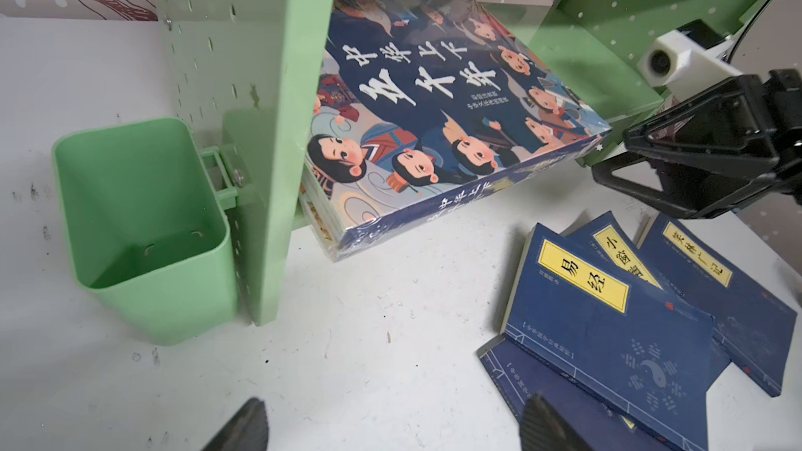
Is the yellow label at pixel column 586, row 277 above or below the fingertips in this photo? above
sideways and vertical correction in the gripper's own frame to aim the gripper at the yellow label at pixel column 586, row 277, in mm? right 199 mm, down 121 mm
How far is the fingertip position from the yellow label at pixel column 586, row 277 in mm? 320 mm
